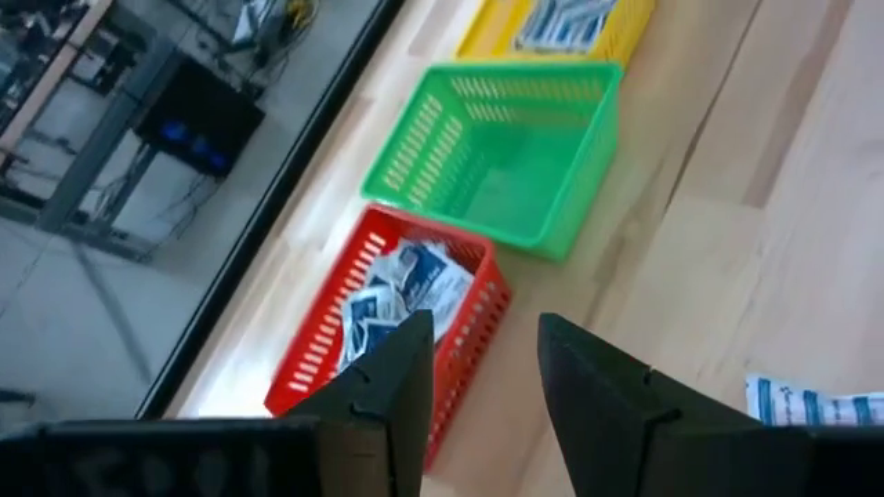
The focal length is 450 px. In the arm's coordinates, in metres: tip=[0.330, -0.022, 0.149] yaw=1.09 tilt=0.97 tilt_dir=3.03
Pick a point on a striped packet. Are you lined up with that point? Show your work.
Striped packet: pixel (783, 405)
Where the gripper would land if lowered vertically: (606, 423)
Offset right in the picture ≈ 0.075 m
Offset up in the picture ≈ 0.001 m
Picture right, in the arm's axes = (cos(yaw), sin(yaw)) = (cos(1.09), sin(1.09)) = (0.462, 0.887)
Picture up, in the arm's axes = (-sin(yaw), cos(yaw)) = (-0.887, 0.462)
Move = offset right × picture right + offset up × picture up = 0.075 × (0.462, 0.887) + 0.001 × (-0.887, 0.462) = (0.034, 0.067) m
Target = tip + move = (0.330, -0.022) + (0.034, 0.067) = (0.364, 0.045) m
Length of the move = √(0.034² + 0.067²) = 0.075 m
Lined up (within 0.02 m)? 0.075 ≥ 0.02, so no
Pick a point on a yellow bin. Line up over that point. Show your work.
Yellow bin: pixel (486, 43)
Where the gripper would land if lowered vertically: (606, 423)
Offset right in the picture ≈ -0.031 m
Offset up in the picture ≈ 0.263 m
Picture right, in the arm's axes = (cos(yaw), sin(yaw)) = (cos(1.09), sin(1.09)) = (0.462, 0.887)
Picture up, in the arm's axes = (-sin(yaw), cos(yaw)) = (-0.887, 0.462)
Move = offset right × picture right + offset up × picture up = -0.031 × (0.462, 0.887) + 0.263 × (-0.887, 0.462) = (-0.248, 0.094) m
Target = tip + move = (0.330, -0.022) + (-0.248, 0.094) = (0.082, 0.072) m
Length of the move = √((-0.248)² + 0.094²) = 0.265 m
Lined up already (within 0.02 m)? 0.265 ≥ 0.02, so no
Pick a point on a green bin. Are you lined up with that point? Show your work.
Green bin: pixel (492, 163)
Where the gripper would land if lowered vertically: (606, 423)
Offset right in the picture ≈ -0.049 m
Offset up in the picture ≈ 0.187 m
Picture right, in the arm's axes = (cos(yaw), sin(yaw)) = (cos(1.09), sin(1.09)) = (0.462, 0.887)
Picture up, in the arm's axes = (-sin(yaw), cos(yaw)) = (-0.887, 0.462)
Move = offset right × picture right + offset up × picture up = -0.049 × (0.462, 0.887) + 0.187 × (-0.887, 0.462) = (-0.189, 0.043) m
Target = tip + move = (0.330, -0.022) + (-0.189, 0.043) = (0.141, 0.021) m
Length of the move = √((-0.189)² + 0.043²) = 0.194 m
Lined up (within 0.02 m)? 0.194 ≥ 0.02, so no
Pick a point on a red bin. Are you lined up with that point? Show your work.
Red bin: pixel (384, 225)
Where the gripper would land if lowered vertically: (606, 423)
Offset right in the picture ≈ -0.120 m
Offset up in the picture ≈ 0.135 m
Picture right, in the arm's axes = (cos(yaw), sin(yaw)) = (cos(1.09), sin(1.09)) = (0.462, 0.887)
Picture up, in the arm's axes = (-sin(yaw), cos(yaw)) = (-0.887, 0.462)
Move = offset right × picture right + offset up × picture up = -0.120 × (0.462, 0.887) + 0.135 × (-0.887, 0.462) = (-0.175, -0.044) m
Target = tip + move = (0.330, -0.022) + (-0.175, -0.044) = (0.155, -0.066) m
Length of the move = √((-0.175)² + (-0.044)²) = 0.180 m
Lined up (within 0.02 m)? 0.180 ≥ 0.02, so no
